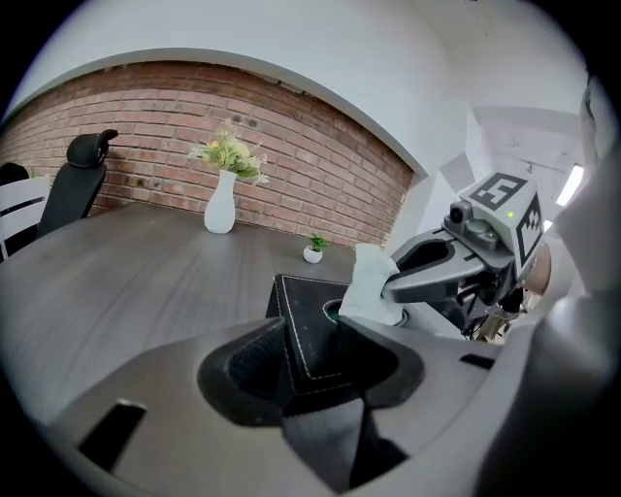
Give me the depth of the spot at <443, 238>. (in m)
0.133 metres
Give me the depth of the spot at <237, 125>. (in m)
0.476 metres
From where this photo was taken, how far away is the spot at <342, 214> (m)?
0.825 metres
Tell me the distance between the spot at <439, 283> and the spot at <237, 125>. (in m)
0.793 metres
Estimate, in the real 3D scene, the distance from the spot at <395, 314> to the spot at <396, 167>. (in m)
1.040 metres
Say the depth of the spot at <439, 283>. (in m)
0.101 metres
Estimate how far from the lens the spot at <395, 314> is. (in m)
0.150 metres
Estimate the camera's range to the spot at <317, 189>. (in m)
0.720 metres
